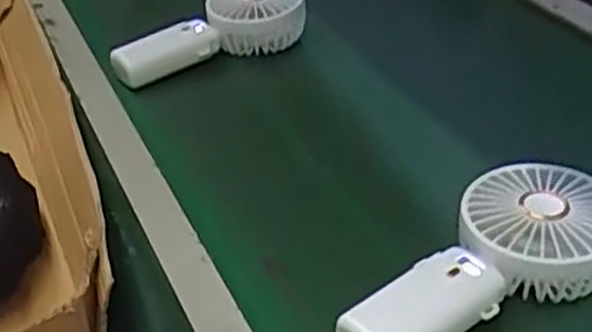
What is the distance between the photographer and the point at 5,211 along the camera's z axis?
46.1 cm

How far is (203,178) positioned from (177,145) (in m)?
0.041

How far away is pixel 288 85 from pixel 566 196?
33.6 centimetres

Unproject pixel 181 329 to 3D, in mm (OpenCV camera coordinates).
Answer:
(-64, 91, 446)

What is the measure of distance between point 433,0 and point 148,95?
0.300m

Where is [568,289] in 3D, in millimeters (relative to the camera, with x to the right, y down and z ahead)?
(151, 71, 489)

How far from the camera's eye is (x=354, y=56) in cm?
80.0

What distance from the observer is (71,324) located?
391 mm

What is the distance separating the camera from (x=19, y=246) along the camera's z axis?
463mm

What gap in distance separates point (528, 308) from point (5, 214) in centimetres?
30.8

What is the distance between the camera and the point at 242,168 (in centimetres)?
77.9

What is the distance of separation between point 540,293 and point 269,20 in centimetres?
35.4

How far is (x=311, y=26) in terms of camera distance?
0.780 metres

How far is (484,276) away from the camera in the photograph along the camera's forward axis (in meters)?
0.472

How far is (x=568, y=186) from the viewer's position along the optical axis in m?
0.519

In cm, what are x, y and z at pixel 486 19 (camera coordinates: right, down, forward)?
(17.5, -13.6, 82.8)

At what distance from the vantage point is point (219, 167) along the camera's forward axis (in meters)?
0.769
